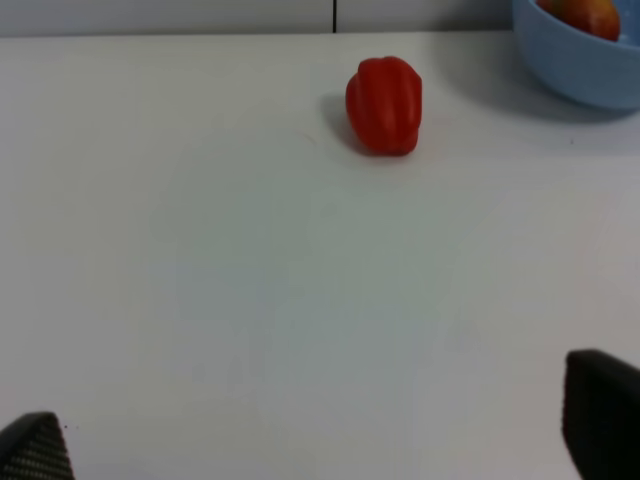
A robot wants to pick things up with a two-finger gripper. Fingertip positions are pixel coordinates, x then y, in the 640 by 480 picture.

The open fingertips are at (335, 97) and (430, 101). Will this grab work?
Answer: Yes

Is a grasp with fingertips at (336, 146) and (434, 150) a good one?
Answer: No

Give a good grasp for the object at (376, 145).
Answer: [[339, 92], [427, 116]]

